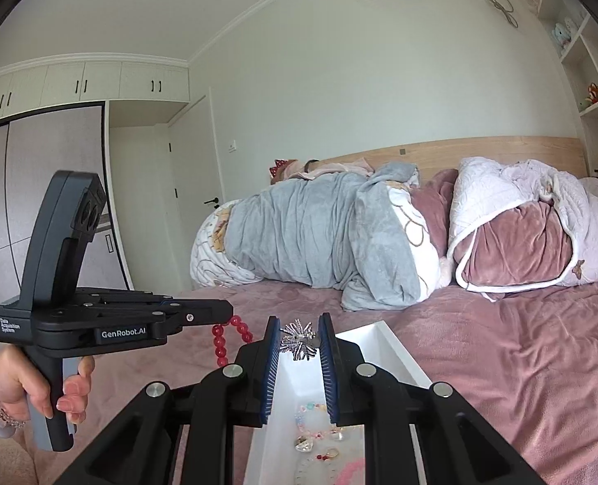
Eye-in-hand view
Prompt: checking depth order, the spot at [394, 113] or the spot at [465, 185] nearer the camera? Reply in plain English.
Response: For the spot at [394, 113] versus the spot at [465, 185], closer to the camera is the spot at [465, 185].

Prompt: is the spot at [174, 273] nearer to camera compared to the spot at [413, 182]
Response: no

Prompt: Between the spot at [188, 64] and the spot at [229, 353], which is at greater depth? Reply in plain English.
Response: Between the spot at [188, 64] and the spot at [229, 353], the object deeper in the scene is the spot at [188, 64].

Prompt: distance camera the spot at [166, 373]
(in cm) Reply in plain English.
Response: The spot at [166, 373] appears at a camera distance of 48.1 cm.

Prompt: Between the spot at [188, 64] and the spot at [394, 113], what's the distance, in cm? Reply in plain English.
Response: The actual distance between the spot at [188, 64] and the spot at [394, 113] is close to 229.8 cm.

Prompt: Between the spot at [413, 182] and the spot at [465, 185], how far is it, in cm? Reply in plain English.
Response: A string stretched from the spot at [465, 185] to the spot at [413, 182] would measure 44.7 cm.

